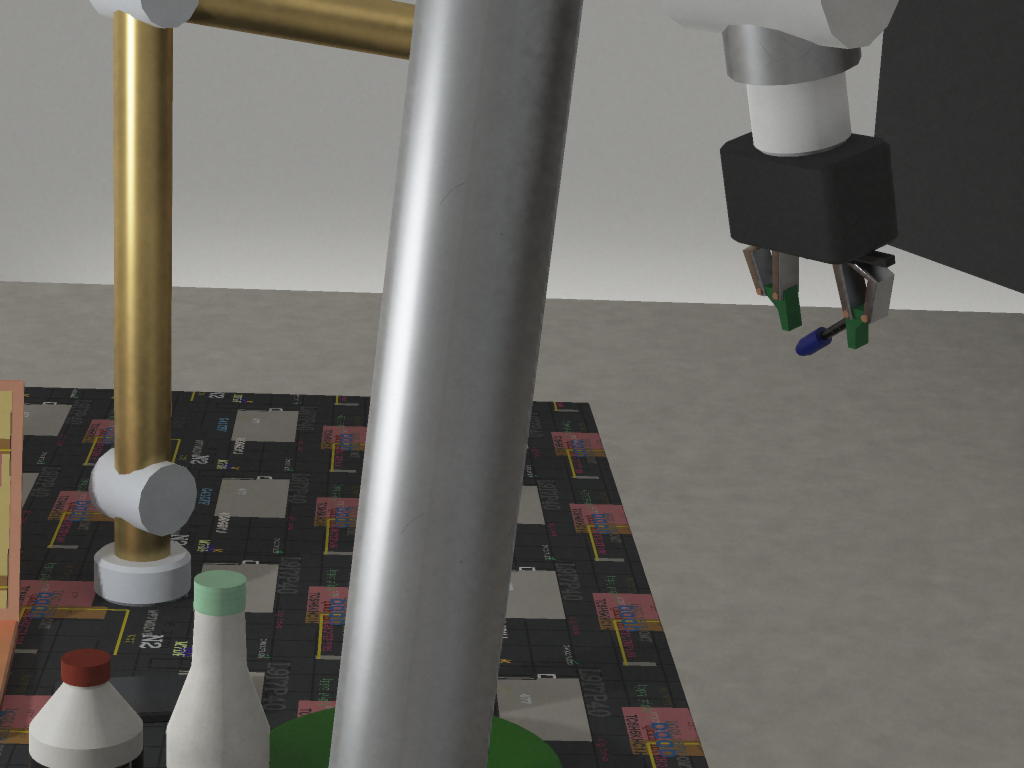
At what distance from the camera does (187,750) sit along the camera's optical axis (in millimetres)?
1283

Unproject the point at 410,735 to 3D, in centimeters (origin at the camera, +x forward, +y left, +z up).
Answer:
(109.4, 5.0, -17.2)

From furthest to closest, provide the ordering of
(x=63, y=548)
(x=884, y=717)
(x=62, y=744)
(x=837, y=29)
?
(x=884, y=717) → (x=63, y=548) → (x=62, y=744) → (x=837, y=29)

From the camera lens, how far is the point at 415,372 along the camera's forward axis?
1068 millimetres

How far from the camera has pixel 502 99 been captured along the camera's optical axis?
3.422ft

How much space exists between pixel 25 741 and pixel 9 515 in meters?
0.26

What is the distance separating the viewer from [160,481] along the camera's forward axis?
184.6 cm

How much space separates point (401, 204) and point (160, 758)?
65.3cm

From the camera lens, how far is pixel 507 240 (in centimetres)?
105.7

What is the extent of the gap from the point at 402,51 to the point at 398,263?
0.84 m

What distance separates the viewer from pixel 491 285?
3.472ft

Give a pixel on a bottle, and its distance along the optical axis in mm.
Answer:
(86, 719), 1359 mm

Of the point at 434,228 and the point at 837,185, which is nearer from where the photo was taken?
the point at 434,228

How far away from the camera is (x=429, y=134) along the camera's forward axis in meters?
1.05

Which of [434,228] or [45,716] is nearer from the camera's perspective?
[434,228]

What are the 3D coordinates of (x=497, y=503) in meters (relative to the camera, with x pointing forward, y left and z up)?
(1.085, 0.007, -0.058)

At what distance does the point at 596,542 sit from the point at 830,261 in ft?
2.60

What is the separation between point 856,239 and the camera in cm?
132.3
